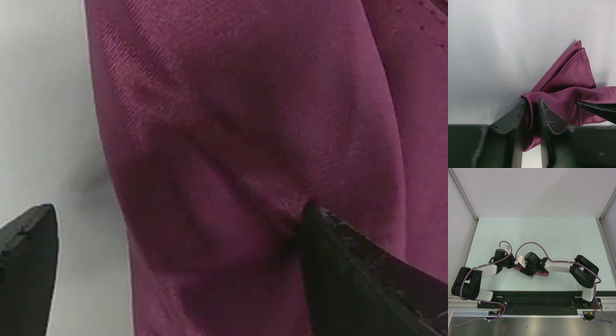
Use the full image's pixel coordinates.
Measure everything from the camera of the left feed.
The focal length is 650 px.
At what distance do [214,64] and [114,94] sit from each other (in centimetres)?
2.2

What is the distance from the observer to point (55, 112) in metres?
0.162

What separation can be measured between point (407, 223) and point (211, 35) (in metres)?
0.085

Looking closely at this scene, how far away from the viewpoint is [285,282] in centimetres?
15.0

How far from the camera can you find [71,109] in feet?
0.532

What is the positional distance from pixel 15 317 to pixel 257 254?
0.186ft

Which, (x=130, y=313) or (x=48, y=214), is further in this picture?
(x=130, y=313)

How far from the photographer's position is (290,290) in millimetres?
151

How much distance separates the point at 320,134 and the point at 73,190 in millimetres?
67

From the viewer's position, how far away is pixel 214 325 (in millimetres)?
149

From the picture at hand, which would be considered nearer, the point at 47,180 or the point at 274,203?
the point at 274,203

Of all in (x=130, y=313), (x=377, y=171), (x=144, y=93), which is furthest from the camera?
(x=130, y=313)

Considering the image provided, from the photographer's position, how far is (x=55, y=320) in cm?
17.7

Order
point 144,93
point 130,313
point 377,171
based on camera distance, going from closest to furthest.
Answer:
point 144,93 → point 377,171 → point 130,313

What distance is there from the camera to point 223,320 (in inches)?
5.86

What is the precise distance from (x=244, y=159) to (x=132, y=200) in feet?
0.085

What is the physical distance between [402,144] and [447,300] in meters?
0.086

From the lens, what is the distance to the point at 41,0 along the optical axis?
15.4 centimetres

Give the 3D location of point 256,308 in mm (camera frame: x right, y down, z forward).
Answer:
(7, 32, 150)

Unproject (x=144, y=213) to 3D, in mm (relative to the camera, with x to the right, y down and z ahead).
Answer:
(-18, 10, 140)

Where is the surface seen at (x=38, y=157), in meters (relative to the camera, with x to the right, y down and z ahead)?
(-0.048, -0.003, 0.164)

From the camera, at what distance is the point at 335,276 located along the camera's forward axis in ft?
0.388
